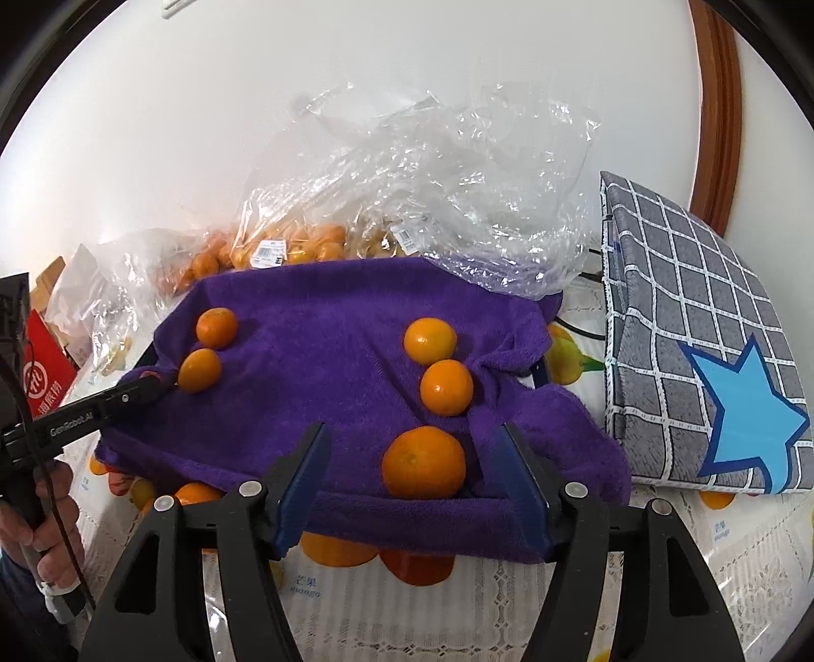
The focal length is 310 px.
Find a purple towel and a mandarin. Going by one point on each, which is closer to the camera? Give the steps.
Purple towel: pixel (318, 350), depth ≈ 23.7 cm
Mandarin: pixel (425, 463), depth ≈ 13.4 cm
Compare the depths: 13.4 < 23.7
Answer: mandarin
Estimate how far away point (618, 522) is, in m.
0.06
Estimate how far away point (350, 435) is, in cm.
18.2
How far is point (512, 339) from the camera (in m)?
0.20
